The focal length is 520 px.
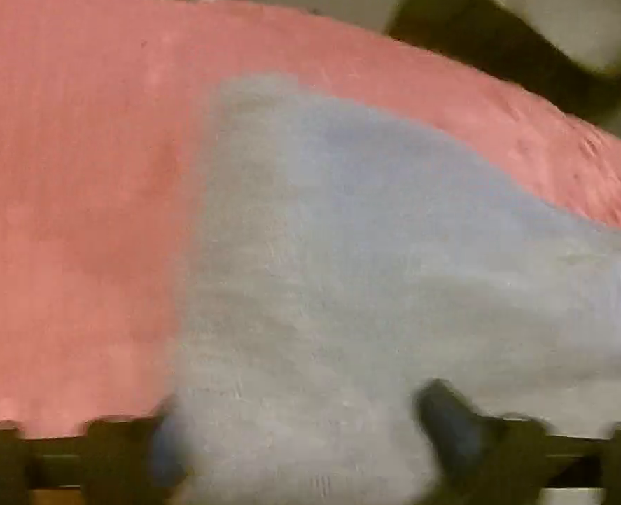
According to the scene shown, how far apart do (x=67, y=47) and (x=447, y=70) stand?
11.39 inches

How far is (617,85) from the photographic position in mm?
1390

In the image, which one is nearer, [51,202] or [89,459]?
[89,459]

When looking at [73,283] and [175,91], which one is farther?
[175,91]

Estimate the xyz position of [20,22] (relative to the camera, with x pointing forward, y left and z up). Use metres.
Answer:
(0.267, 0.178, 0.143)

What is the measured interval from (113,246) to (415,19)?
1322mm

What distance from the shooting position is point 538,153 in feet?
1.278

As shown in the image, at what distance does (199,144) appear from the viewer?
257 millimetres

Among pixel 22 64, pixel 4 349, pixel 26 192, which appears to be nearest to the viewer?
pixel 4 349

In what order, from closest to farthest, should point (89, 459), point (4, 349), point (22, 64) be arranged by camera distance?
point (89, 459) → point (4, 349) → point (22, 64)

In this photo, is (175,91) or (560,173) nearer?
(175,91)

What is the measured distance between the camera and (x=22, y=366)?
0.537 ft

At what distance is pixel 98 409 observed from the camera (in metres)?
0.166

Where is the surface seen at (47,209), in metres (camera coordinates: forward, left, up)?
(0.202, 0.111, 0.019)

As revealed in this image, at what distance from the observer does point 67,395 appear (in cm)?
16.5

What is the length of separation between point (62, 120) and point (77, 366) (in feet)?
0.415

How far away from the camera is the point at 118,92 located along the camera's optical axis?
10.16 inches

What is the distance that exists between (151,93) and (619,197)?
392 mm

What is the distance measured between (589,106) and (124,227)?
1.687 metres

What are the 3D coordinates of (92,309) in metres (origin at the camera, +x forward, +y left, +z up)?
(0.186, 0.082, -0.021)

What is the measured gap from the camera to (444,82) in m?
0.392

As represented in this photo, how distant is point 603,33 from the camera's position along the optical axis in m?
1.067

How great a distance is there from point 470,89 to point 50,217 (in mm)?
332
